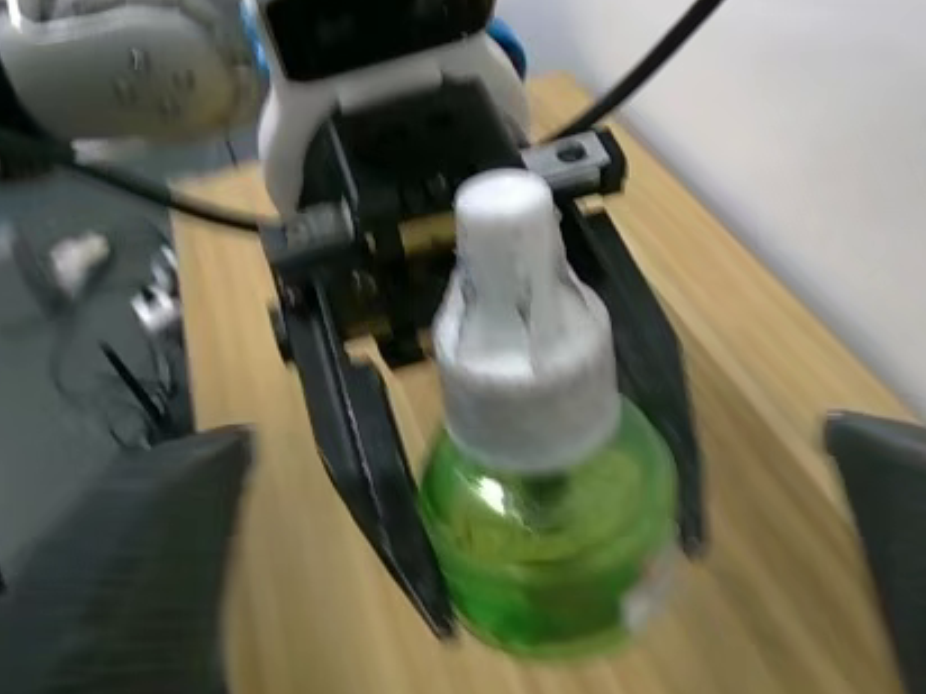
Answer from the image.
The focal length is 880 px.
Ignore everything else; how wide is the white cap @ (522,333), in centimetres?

2.6 centimetres

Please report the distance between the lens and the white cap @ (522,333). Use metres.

0.121 metres

